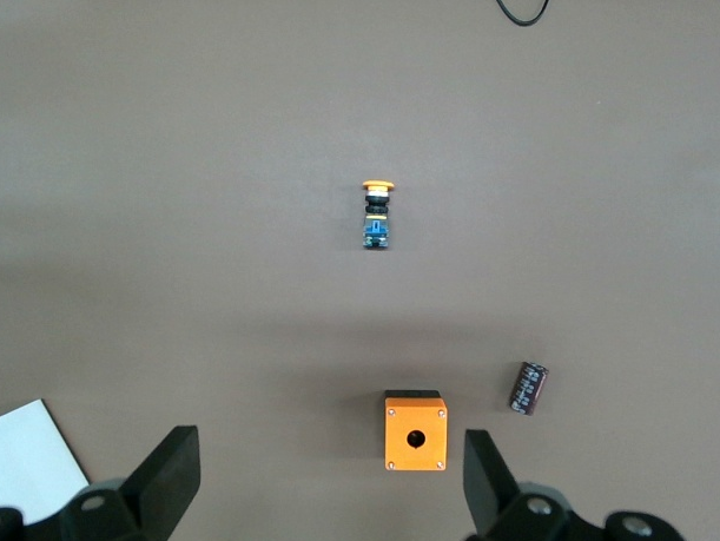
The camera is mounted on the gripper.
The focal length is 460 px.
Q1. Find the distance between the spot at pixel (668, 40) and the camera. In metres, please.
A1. 0.55 m

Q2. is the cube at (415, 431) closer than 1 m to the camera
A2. yes

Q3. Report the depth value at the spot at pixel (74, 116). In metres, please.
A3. 0.58 m

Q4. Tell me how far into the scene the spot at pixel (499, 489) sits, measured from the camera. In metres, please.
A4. 0.11 m

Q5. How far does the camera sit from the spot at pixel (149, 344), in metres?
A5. 0.60 m

